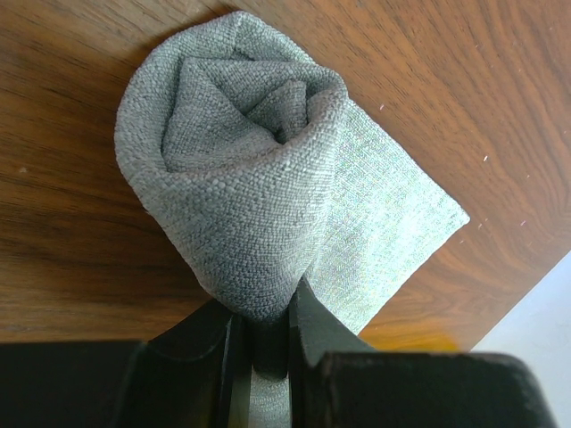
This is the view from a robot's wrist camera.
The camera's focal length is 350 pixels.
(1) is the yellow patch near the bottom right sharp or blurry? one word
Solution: Blurry
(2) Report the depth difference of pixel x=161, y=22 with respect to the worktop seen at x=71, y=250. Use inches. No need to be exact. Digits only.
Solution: -1
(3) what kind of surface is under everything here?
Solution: A brown surface with a wood-grain look.
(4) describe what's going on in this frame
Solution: A black two-fingered gripper at the bottom of the view is pinching a grey piece of fabric, which is bunched up and folded on one side and lies flatter on the other. It's over a brown wood-grain surface. There's a blurry yellow patch and a pale area toward the lower right.
